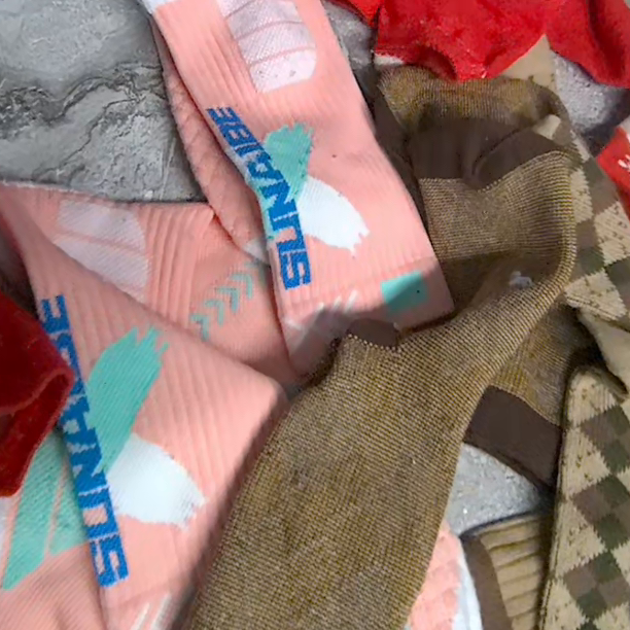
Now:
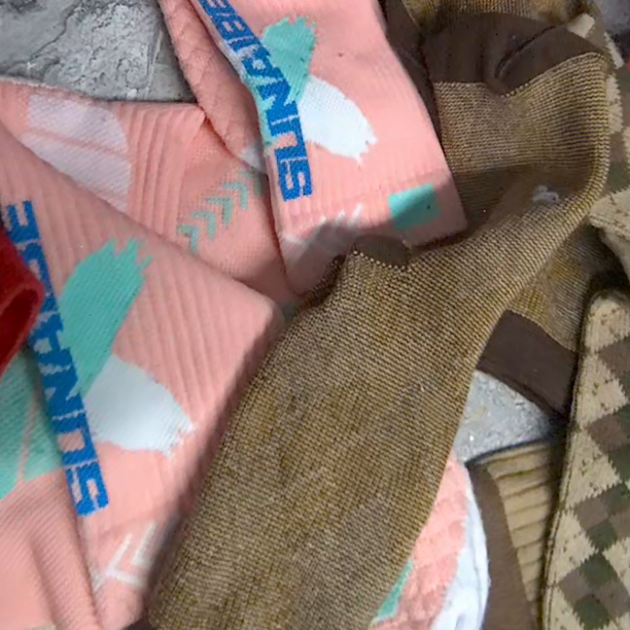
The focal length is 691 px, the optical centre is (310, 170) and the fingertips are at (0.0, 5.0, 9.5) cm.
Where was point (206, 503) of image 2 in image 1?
[217, 572]
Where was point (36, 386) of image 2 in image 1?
[65, 464]
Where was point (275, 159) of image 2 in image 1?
[277, 251]
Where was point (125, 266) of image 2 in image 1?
[144, 351]
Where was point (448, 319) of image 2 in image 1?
[435, 396]
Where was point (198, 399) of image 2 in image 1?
[209, 475]
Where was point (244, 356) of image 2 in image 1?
[251, 434]
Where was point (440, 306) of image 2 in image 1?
[428, 384]
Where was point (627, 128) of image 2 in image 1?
[597, 215]
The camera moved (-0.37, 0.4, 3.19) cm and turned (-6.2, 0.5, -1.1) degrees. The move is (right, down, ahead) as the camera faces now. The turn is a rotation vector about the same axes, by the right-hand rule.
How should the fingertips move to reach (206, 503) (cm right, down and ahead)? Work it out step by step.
In image 1: (217, 572)
Lens distortion: small, but non-square pixels can throw off triangulation
Depth ≈ 21.2 cm
Right of the camera ≈ -3.2 cm
Down from the camera ≈ 9.6 cm
From the fingertips = (right, down, depth) - fingertips = (-3.2, 9.6, 21.2) - (0.0, 5.0, 9.5) = (-3.2, 4.6, 11.7) cm
Between the fingers? no
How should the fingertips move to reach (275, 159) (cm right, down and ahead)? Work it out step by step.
In image 1: (277, 251)
Lens distortion: small, but non-square pixels can throw off triangulation
Depth ≈ 26.2 cm
Right of the camera = (x - centre x) · depth / focal length = (275 - 310) · 26.2 / 691 = -1.3 cm
Down from the camera = (y - centre y) · depth / focal length = (159 - 170) · 26.2 / 691 = -0.4 cm
From the fingertips = (right, down, depth) - fingertips = (-1.3, -0.4, 26.2) - (0.0, 5.0, 9.5) = (-1.3, -5.4, 16.7) cm
Between the fingers? no
